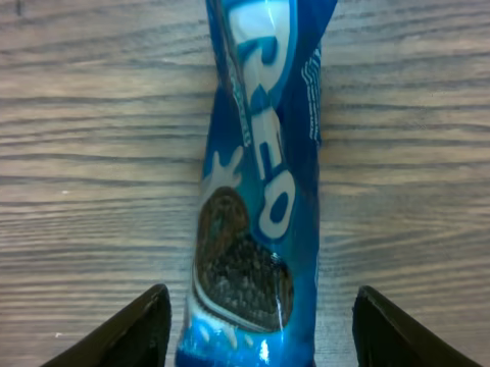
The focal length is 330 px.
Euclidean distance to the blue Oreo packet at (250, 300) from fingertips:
0.02 metres
